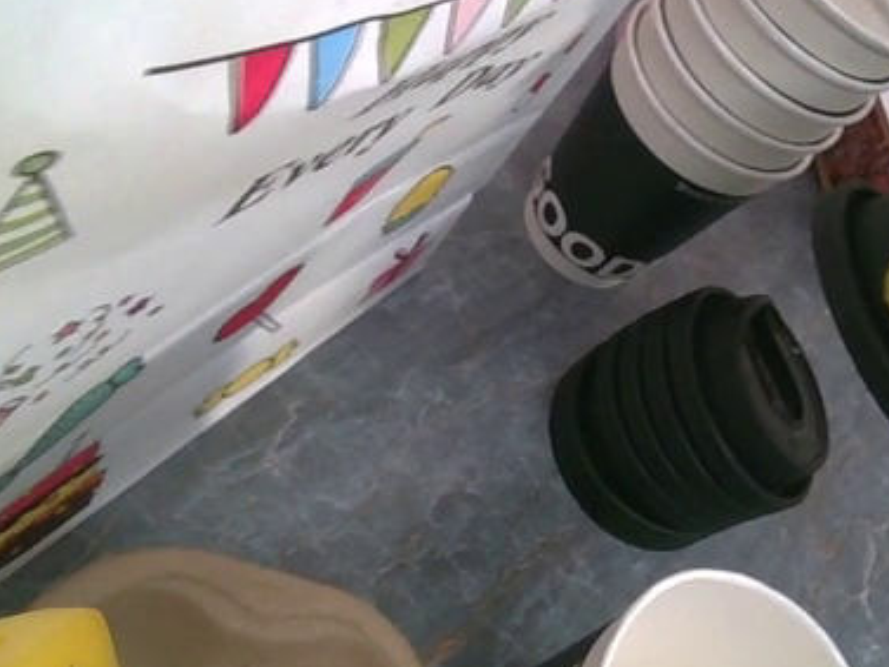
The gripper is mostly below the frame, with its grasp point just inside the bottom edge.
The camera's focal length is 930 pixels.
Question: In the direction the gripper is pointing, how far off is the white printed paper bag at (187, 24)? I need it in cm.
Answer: The forward distance from the fingertips along the gripper's pointing direction to the white printed paper bag at (187, 24) is 2.6cm.

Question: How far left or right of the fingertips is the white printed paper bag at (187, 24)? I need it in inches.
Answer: Lining my fingers up with the white printed paper bag at (187, 24) takes a sideways move of 1.5in left.

